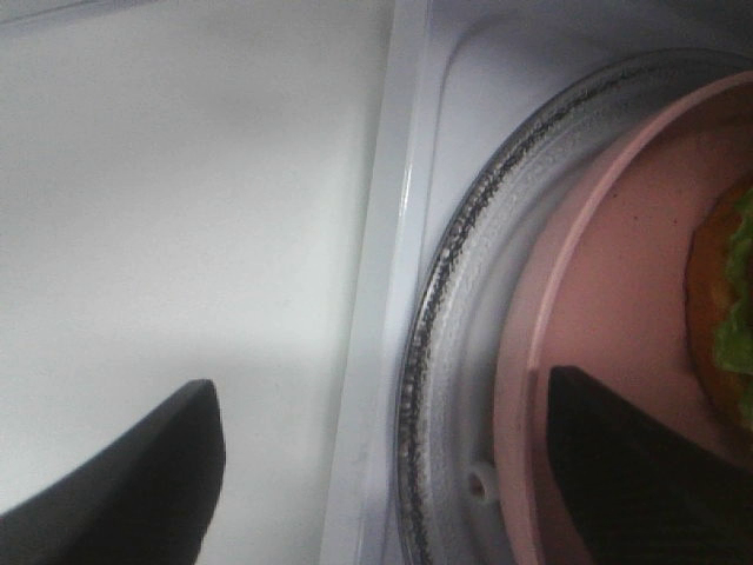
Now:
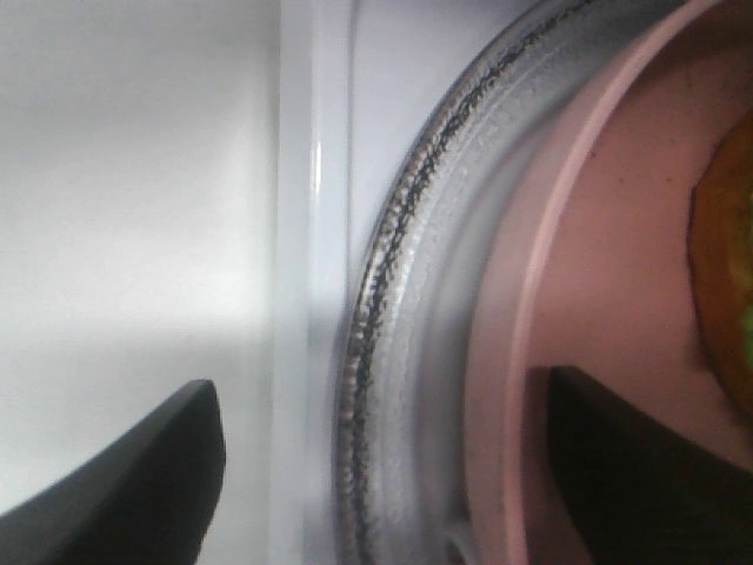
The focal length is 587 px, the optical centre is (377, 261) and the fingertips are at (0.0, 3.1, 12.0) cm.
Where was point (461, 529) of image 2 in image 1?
[484, 467]
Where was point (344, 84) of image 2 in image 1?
[433, 119]
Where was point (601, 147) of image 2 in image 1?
[622, 190]
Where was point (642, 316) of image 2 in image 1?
[642, 326]
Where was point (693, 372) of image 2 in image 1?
[679, 375]
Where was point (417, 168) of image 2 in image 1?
[480, 192]
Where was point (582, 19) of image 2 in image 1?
[617, 91]
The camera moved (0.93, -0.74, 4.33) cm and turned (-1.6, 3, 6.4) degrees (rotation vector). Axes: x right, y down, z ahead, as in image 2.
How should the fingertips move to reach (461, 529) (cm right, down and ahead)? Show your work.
Match in image 1: (484, 467)
Lens distortion: small
Corrected for the turn = (484, 467) rotated by (1.6, -3, -6.4) degrees = (473, 436)
Shift in y = 436 - 529 = -93 px
Pixels from centre = 436 - 261 = 175 px
Depth = (focal length * move down - pixels from centre * move ahead) / shift = (587 * (-0.74) - 175 * 4.33) / (-93) = (-434.38 - 757.75) / (-93) = -1192.13 / (-93) = 12.8 cm
Right of the camera = (x - centre x) * depth / focal length = (461 - 377) * 12.8 / 587 = 1.8 cm
Down from the camera = (y - centre y) * depth / focal length = (529 - 261) * 12.8 / 587 = 5.8 cm
From the fingertips = (right, down, depth) - fingertips = (1.8, 5.8, 12.8) - (0.0, 3.1, 12.0) = (1.8, 2.7, 0.8) cm
Would the fingertips close on that exact spot? no
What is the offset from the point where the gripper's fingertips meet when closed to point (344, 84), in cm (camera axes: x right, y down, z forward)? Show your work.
Match in image 1: (433, 119)
Lens distortion: small
Corrected for the turn = (433, 119) rotated by (1.6, -3, -6.4) degrees = (385, 98)
Shift in x = 385 - 344 = 41 px
Pixels from centre = 385 - 377 = 8 px
Depth = (focal length * move right - pixels from centre * move ahead) / shift = (587 * 0.93 - 8 * 4.33) / 41 = (545.91 - 34.64) / 41 = 511.27 / 41 = 12.5 cm
Right of the camera = (x - centre x) * depth / focal length = (344 - 377) * 12.5 / 587 = -0.7 cm
Down from the camera = (y - centre y) * depth / focal length = (84 - 261) * 12.5 / 587 = -3.8 cm
From the fingertips = (right, down, depth) - fingertips = (-0.7, -3.8, 12.5) - (0.0, 3.1, 12.0) = (-0.7, -6.9, 0.5) cm
Would the fingertips close on that exact spot? no
